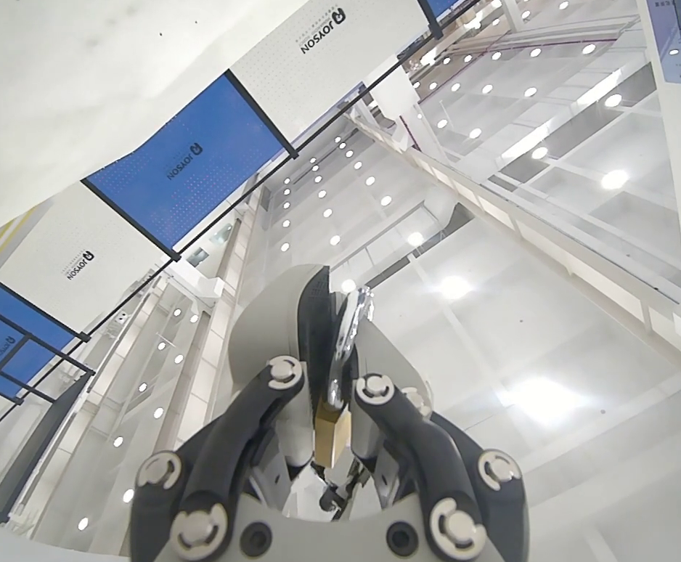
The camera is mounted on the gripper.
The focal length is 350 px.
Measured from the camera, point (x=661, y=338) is 4.296 m away.
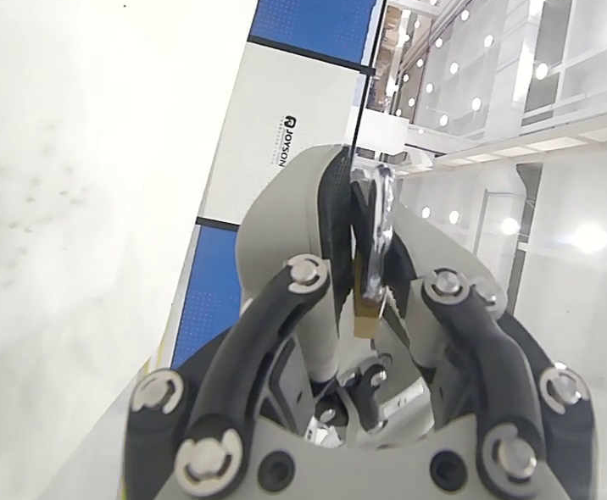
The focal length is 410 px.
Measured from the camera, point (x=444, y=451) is 0.066 m away.
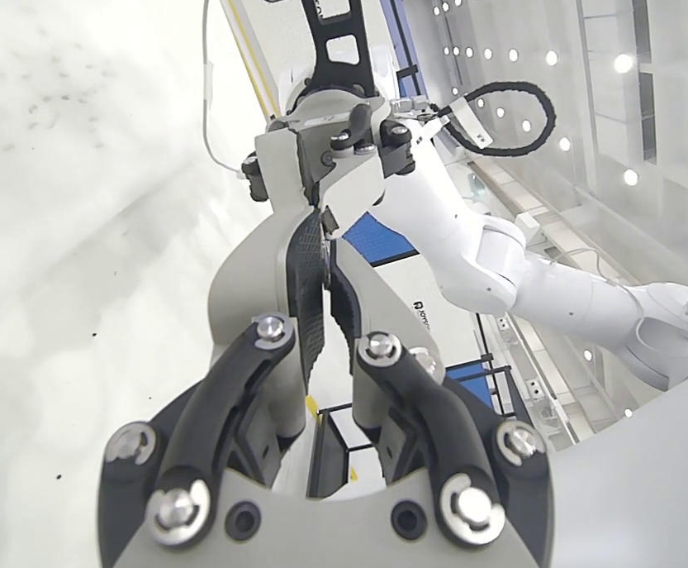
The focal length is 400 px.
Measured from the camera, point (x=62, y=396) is 0.196 m away.
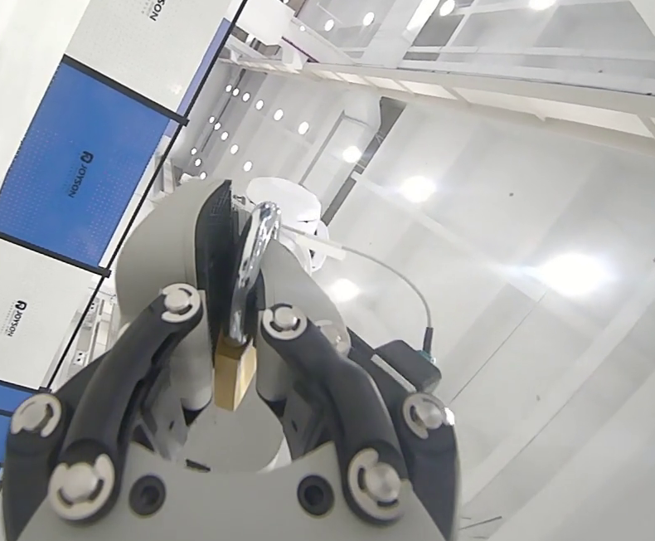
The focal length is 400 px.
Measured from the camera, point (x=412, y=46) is 5.853 m away.
